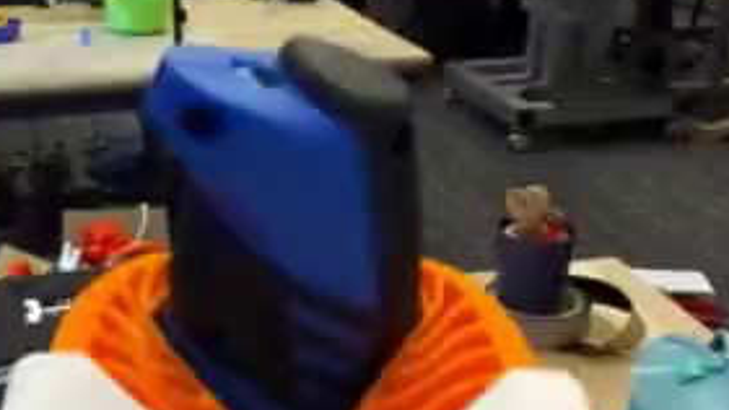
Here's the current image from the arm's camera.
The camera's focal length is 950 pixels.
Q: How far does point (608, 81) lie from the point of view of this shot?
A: 4.16 metres.
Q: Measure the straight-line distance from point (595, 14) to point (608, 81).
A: 0.31 metres.
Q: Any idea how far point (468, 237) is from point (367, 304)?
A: 2.83 metres.
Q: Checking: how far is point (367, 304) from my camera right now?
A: 0.14 metres.
